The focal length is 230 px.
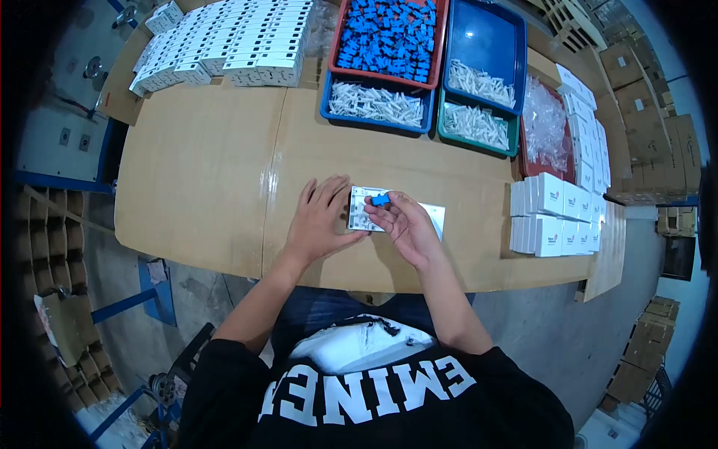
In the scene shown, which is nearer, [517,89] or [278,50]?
[278,50]

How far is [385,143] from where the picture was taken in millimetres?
485

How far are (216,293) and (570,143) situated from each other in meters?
1.801

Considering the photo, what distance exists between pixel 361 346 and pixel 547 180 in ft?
1.705

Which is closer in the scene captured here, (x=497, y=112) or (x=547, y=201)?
(x=547, y=201)

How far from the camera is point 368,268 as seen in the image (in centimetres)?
47.4

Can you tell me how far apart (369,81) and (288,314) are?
54.1 cm

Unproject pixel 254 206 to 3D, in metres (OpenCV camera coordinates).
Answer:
(-0.239, -0.025, 0.456)

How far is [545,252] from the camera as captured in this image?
1.284ft

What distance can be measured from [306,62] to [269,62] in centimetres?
12.7

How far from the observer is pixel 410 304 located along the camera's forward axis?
0.496 meters

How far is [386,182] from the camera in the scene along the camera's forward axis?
1.591ft

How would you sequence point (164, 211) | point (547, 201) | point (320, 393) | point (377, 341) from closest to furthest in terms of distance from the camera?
1. point (320, 393)
2. point (377, 341)
3. point (547, 201)
4. point (164, 211)

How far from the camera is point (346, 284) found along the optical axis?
1.545 feet

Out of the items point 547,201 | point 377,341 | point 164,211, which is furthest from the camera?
point 164,211

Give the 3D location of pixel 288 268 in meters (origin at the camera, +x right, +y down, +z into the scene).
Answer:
(-0.137, 0.090, 0.388)

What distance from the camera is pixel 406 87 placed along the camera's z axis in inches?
18.01

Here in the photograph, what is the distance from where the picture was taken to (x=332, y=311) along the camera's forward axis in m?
0.435

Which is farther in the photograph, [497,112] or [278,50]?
[497,112]

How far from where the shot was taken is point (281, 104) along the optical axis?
460 mm

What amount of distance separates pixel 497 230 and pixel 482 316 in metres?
1.119

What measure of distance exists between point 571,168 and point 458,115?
45.2cm

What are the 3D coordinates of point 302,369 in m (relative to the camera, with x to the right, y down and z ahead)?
(-0.081, 0.199, 0.244)
